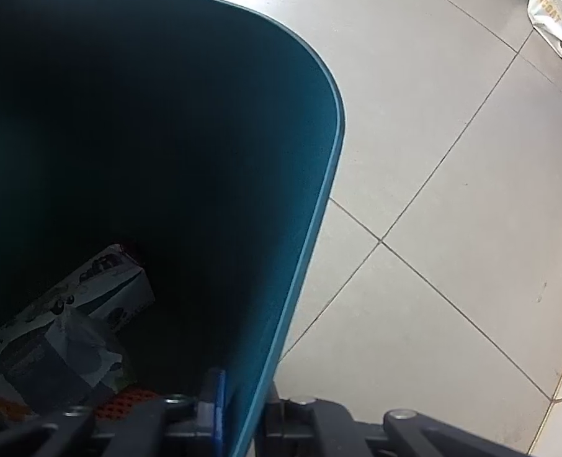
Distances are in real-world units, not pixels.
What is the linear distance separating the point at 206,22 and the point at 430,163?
1.337ft

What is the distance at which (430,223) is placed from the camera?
1.548 ft

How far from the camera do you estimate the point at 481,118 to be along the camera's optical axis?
1.910ft

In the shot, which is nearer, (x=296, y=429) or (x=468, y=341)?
(x=296, y=429)

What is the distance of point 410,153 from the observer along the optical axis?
51.5cm

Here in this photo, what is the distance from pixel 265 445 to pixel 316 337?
30.4 centimetres

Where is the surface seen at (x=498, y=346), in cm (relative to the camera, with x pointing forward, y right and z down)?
(42.0, 22.4, 11.5)

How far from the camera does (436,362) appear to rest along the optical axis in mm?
398

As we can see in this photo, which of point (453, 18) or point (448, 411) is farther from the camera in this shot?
point (453, 18)

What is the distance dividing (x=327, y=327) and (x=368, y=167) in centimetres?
18.8

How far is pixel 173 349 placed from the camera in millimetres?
341

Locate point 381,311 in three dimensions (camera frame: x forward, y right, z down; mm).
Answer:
(411, 93, 75)

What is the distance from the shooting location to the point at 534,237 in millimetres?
502

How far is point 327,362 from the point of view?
14.84 inches

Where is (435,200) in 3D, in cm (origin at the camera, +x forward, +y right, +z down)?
(48.9, 17.1, -3.2)

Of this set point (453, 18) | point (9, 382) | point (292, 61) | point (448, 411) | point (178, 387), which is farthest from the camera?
point (453, 18)

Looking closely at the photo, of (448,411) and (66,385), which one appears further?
(448,411)

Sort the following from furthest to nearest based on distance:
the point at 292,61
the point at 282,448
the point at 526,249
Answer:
the point at 526,249 → the point at 292,61 → the point at 282,448

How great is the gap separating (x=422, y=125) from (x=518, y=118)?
19.5 centimetres

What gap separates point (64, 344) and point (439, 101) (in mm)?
528

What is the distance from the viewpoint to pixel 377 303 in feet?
1.357

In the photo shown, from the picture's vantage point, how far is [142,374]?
329 mm

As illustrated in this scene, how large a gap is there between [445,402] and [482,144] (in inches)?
13.30
